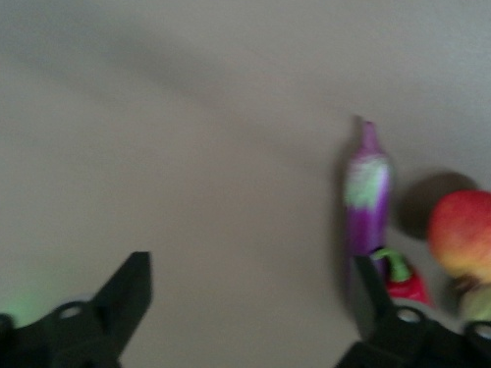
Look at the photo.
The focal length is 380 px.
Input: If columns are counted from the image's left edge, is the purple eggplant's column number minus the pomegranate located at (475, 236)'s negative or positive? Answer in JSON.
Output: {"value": "negative"}
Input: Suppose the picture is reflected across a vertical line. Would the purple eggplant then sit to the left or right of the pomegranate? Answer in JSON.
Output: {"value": "right"}
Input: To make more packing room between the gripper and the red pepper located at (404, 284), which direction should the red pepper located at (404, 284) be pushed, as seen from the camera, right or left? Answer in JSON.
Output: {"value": "right"}
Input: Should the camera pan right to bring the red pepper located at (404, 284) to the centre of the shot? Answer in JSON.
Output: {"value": "yes"}
